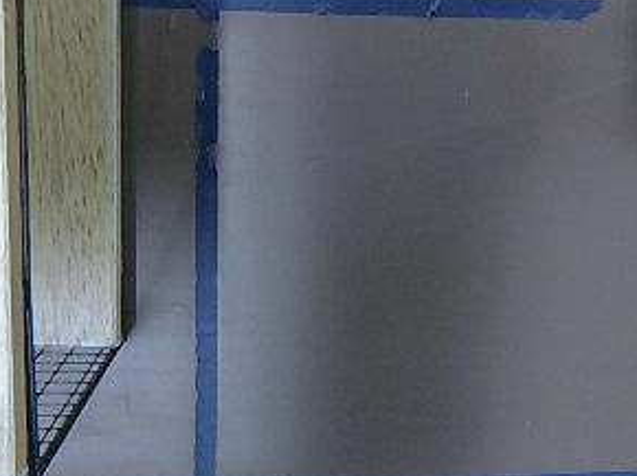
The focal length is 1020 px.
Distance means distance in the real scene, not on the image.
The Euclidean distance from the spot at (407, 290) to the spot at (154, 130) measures 14.1cm.
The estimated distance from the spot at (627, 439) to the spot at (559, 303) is 8.1cm.
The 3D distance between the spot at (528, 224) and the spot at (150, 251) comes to 18.0cm.
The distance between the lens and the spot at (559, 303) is 49.7cm.
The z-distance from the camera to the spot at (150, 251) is 48.9cm.
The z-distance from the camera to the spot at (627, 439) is 51.1cm.
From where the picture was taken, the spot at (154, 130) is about 47.8cm away.
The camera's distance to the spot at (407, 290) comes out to 49.5cm.
